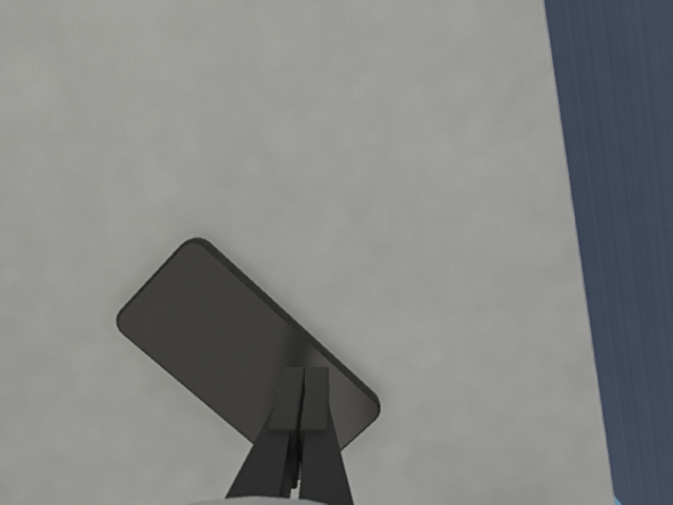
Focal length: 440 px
In this camera frame, the fingers aim at pixel x=102, y=3 once they move up.
Seen from the gripper's frame, the fingertips reach pixel x=464, y=210 by moving 76 millimeters to the right, 48 millimeters up and 94 millimeters forward.
Along the gripper's pointing direction, pixel x=161, y=314 lies ahead of the fingertips by 85 millimeters.
The left/right gap between the gripper fingers and the phone measures 44 millimeters to the left.
The sideways correction needed to align the end effector with pixel x=102, y=3 is 100 millimeters to the left.
With respect to the fingers, pixel x=161, y=314 is located on the left.
The estimated depth of the phone from the camera is 231 millimeters.
